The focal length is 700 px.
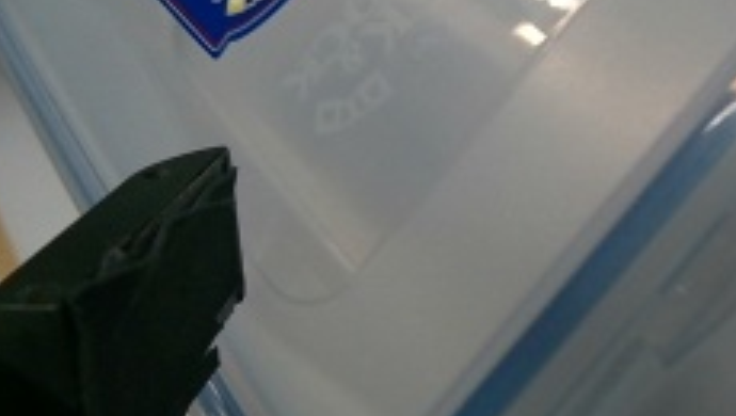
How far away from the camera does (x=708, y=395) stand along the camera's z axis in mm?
127

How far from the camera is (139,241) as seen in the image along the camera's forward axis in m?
0.076

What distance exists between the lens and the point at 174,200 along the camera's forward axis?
0.082 meters

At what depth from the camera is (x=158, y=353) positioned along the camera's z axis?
0.255 ft

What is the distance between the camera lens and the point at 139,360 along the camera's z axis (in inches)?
2.93

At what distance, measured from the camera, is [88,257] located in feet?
0.236

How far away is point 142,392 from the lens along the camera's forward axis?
76 mm

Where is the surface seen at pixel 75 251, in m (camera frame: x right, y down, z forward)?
(-0.028, 0.004, 0.073)

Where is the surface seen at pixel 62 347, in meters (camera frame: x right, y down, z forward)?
(-0.026, 0.012, 0.065)

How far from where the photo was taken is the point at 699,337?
0.127 metres

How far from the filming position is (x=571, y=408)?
0.138 metres
